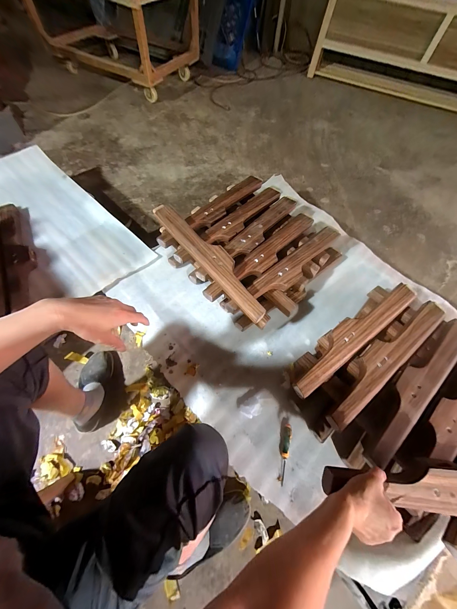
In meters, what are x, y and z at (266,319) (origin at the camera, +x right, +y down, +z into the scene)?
(0.116, 0.047, 0.697)

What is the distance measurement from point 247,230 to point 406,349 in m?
0.631

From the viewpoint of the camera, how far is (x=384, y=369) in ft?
2.022

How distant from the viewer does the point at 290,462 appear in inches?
23.60

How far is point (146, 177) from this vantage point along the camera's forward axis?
144.3 cm

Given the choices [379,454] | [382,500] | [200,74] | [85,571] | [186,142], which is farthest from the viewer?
[200,74]

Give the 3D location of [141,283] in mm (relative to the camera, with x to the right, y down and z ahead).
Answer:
(-329, -79, 853)

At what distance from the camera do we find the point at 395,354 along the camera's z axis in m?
0.640

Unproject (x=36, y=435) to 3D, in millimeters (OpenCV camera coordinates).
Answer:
(-377, 257, 442)

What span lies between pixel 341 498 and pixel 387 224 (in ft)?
4.808

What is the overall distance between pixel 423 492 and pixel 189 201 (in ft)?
4.674

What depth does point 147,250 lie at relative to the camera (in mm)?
903

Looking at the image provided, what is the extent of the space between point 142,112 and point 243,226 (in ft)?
6.027

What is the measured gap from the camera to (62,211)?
1030 mm

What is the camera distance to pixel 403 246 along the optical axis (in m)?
1.275

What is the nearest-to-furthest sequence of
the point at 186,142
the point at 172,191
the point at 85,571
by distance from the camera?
1. the point at 85,571
2. the point at 172,191
3. the point at 186,142

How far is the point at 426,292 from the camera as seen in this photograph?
94.2cm

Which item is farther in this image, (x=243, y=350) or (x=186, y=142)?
(x=186, y=142)

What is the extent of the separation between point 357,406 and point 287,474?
25.1 cm

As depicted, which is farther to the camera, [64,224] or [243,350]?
[64,224]

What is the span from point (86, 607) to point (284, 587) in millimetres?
258

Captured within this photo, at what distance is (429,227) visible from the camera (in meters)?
1.387

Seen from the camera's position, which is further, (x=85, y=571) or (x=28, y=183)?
(x=28, y=183)
